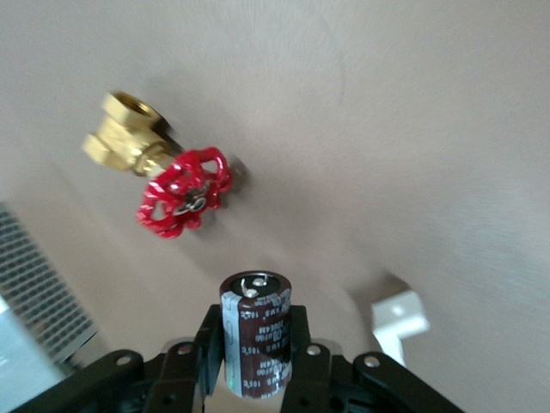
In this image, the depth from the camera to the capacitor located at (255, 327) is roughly 130 mm.
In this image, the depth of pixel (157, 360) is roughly 120 mm.
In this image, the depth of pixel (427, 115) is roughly 159 mm.
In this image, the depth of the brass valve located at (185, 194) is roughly 150 mm.
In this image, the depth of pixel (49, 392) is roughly 94 mm.
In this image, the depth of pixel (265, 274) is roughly 150 mm.
